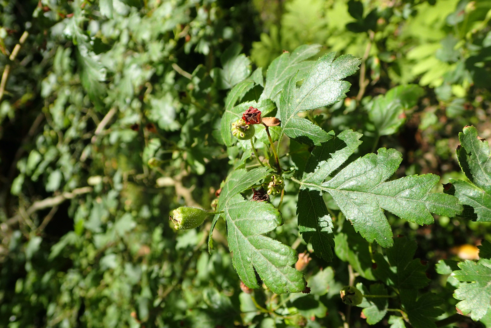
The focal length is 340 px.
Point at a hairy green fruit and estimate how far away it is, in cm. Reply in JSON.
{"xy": [188, 217], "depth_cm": 10.3}
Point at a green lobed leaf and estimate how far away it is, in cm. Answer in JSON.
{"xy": [384, 195], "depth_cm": 9.2}
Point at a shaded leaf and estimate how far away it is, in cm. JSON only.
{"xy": [315, 95], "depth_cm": 9.5}
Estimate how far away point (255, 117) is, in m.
0.101
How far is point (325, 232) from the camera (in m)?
0.098
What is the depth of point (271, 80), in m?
0.117
